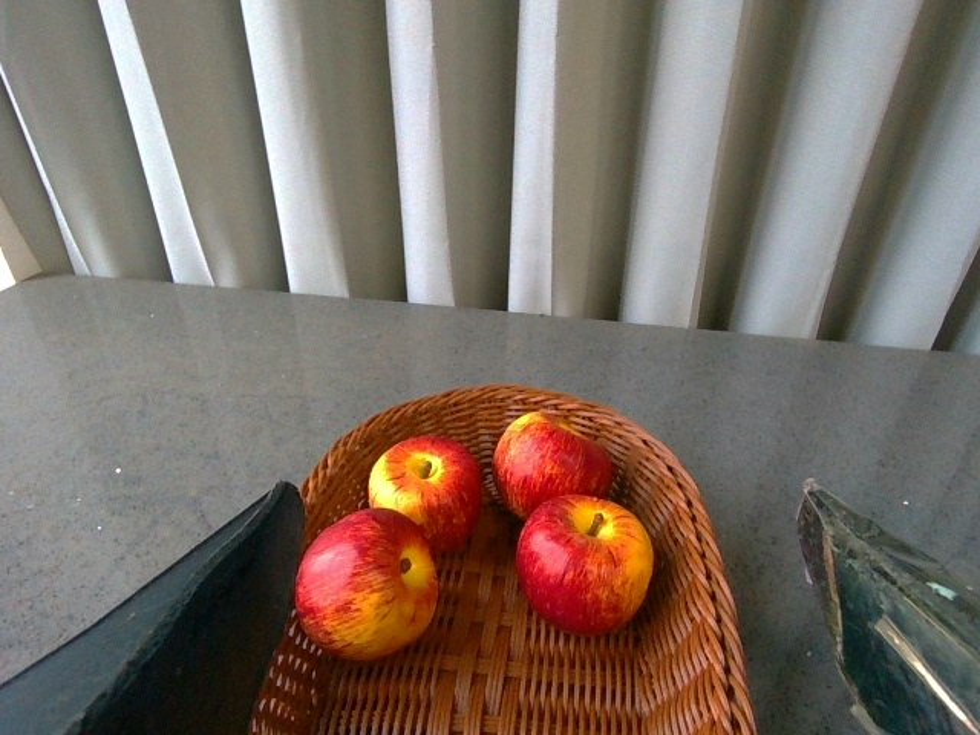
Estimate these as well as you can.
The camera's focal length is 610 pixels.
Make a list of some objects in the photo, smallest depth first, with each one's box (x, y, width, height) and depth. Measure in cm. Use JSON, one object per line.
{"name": "red apple", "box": [296, 508, 142, 152], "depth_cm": 28.3}
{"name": "red apple", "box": [516, 495, 138, 140], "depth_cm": 30.4}
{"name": "brown wicker basket", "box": [250, 384, 505, 351], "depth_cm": 32.2}
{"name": "red apple", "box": [369, 435, 113, 118], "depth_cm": 36.4}
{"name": "red apple", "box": [493, 412, 119, 107], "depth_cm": 36.4}
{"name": "white curtain", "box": [0, 0, 980, 354], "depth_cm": 60.5}

